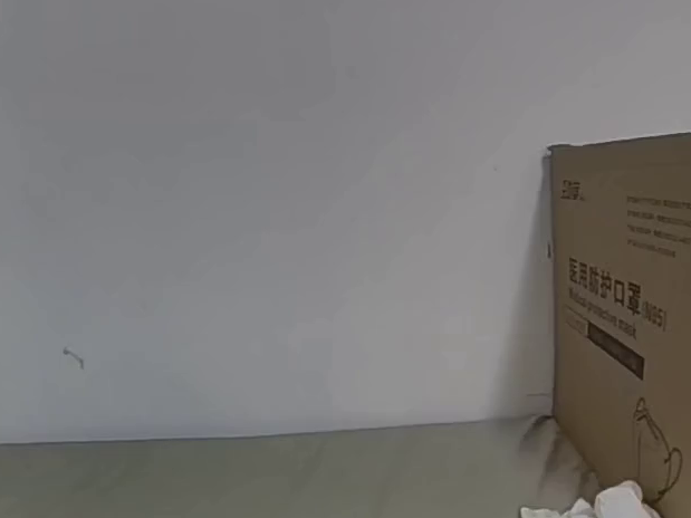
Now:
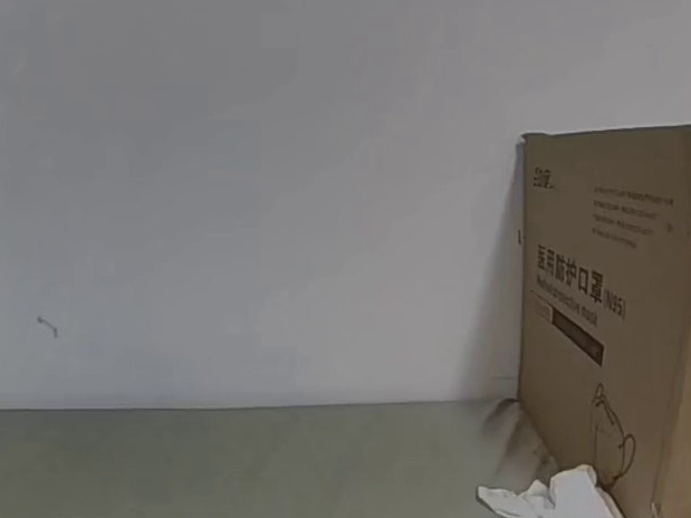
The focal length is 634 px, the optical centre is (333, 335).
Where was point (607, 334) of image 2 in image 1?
[647, 346]
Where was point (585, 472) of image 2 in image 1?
[630, 488]
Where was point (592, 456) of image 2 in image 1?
[636, 471]
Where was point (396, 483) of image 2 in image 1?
[437, 507]
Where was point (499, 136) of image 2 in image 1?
[525, 150]
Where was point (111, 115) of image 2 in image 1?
[132, 142]
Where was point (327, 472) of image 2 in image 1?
[365, 498]
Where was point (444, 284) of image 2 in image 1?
[475, 301]
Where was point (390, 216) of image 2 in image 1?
[418, 234]
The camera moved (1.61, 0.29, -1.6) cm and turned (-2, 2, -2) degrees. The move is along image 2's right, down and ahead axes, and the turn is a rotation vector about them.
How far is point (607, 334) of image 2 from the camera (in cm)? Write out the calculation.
Same point in image 1: (647, 346)
Lens distortion: too large to triangulate
Depth: about 74.6 cm
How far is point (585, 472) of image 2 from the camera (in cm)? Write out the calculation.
Same point in image 1: (630, 488)
Lens distortion: too large to triangulate
Depth: about 72.6 cm
